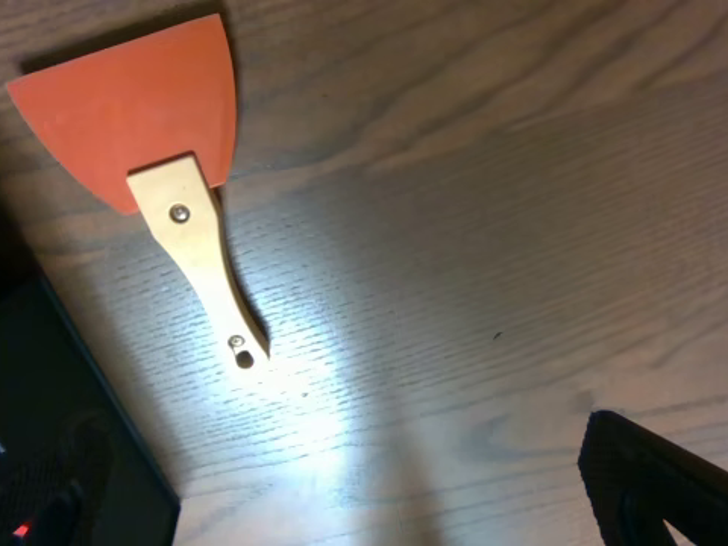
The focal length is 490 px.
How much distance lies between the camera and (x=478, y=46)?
9.39 inches

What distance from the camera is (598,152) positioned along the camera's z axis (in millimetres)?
267

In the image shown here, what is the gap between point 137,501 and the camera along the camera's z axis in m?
0.28

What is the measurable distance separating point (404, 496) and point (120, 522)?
182 mm

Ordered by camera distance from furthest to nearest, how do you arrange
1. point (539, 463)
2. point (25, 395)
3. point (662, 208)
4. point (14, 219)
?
point (539, 463) > point (662, 208) > point (14, 219) > point (25, 395)

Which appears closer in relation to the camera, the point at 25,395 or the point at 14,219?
the point at 25,395

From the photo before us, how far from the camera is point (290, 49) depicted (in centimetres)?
22.8

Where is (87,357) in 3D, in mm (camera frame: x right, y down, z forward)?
(-156, 48, 270)

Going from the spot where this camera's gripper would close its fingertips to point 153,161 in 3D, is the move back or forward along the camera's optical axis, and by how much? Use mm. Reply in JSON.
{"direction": "forward", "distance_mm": 132}

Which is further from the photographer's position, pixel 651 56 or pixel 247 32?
pixel 651 56

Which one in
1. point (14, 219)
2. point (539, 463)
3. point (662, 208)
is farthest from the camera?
point (539, 463)

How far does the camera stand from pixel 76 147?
8.64 inches

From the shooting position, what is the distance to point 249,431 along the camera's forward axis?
12.10 inches

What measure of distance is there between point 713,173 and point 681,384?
143 millimetres

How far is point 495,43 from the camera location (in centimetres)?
23.9

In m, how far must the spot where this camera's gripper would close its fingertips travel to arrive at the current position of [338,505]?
0.28

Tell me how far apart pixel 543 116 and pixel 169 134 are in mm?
186

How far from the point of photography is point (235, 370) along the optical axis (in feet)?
0.89

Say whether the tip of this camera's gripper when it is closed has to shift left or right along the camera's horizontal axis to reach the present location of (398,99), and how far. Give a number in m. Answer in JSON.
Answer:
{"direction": "right", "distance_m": 0.021}

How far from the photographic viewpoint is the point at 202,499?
1.062 feet

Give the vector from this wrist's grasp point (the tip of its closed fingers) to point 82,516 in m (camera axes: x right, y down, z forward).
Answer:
(-0.045, 0.008, -0.011)

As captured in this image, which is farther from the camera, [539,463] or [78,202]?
[539,463]

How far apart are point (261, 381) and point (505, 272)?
15.8 centimetres

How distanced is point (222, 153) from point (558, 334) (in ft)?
0.74

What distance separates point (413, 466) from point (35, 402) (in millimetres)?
230

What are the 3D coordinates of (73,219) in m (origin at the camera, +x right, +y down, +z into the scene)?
(-0.149, -0.027, 0.244)

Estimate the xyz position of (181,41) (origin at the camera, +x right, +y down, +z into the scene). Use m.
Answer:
(-0.080, -0.101, 0.210)
